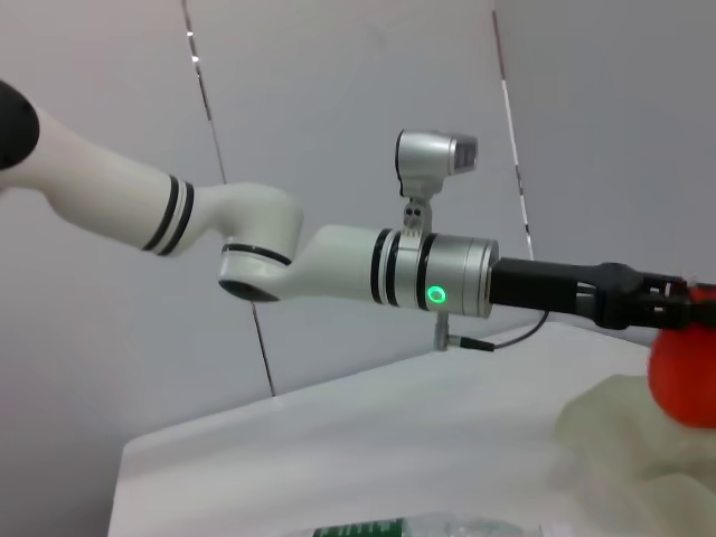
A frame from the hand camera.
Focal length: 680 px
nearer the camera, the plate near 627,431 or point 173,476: plate near 627,431
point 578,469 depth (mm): 539
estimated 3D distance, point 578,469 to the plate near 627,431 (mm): 48
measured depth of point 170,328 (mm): 826
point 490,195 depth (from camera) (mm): 944
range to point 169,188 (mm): 505
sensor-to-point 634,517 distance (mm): 459
